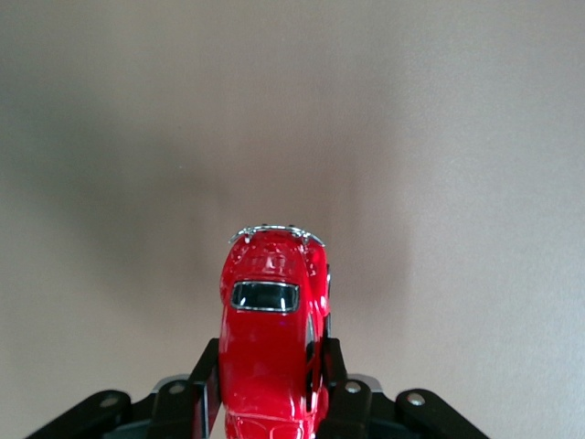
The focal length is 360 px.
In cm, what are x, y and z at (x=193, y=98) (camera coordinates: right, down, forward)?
(-4.9, -6.0, 16.9)

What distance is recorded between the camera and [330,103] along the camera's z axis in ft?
0.522

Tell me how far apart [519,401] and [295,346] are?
133mm

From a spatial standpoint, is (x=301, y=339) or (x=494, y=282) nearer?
(x=301, y=339)

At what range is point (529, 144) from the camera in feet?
0.488

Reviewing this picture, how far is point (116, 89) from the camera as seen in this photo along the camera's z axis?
0.175 m

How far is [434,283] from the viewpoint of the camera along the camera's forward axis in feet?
0.560

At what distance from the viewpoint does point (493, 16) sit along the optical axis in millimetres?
140

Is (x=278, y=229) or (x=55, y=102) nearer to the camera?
(x=278, y=229)

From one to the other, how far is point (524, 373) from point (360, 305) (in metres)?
0.087

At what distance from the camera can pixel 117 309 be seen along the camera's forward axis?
0.208 meters

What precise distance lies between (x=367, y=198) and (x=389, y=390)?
0.345 ft

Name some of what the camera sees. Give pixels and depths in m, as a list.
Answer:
- toy [269, 352]: 0.126 m

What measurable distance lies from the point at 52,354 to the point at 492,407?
0.858 ft

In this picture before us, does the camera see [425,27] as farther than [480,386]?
No

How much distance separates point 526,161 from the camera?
151 millimetres

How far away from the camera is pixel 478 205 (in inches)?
6.23

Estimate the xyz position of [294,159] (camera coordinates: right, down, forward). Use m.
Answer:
(0.000, -0.030, 0.168)
